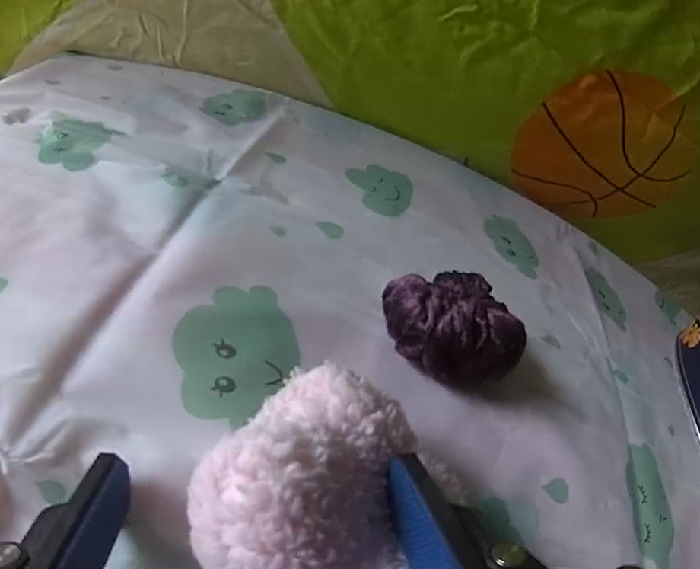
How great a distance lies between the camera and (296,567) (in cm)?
8.7

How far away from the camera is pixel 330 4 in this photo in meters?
0.27

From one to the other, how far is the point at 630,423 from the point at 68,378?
0.27 meters

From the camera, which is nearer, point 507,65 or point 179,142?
point 179,142

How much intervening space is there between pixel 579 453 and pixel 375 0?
0.919 feet

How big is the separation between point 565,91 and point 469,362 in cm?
22.6

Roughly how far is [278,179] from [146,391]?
0.508 feet

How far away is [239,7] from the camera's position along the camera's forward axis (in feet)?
0.92

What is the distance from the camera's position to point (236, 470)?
9.3 cm

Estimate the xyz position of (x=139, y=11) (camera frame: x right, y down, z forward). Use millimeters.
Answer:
(-147, -218, 287)

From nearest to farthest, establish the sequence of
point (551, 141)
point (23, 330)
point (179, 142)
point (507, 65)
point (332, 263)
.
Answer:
point (23, 330), point (332, 263), point (179, 142), point (507, 65), point (551, 141)

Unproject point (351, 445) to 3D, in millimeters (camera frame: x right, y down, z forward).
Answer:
(1, 39, 108)

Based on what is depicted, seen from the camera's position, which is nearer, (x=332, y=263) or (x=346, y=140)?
(x=332, y=263)

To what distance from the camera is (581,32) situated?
0.25 metres

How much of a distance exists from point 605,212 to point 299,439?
1.172 feet

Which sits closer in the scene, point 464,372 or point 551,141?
point 464,372

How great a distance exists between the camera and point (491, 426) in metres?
0.17

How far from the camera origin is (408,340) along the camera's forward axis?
0.557 ft

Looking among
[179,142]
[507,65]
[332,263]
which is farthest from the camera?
[507,65]

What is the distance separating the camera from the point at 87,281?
15.1cm

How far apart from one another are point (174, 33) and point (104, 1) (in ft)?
0.22

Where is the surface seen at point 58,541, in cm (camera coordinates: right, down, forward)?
(-5.0, 4.5, 6.0)

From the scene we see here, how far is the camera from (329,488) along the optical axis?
98 mm
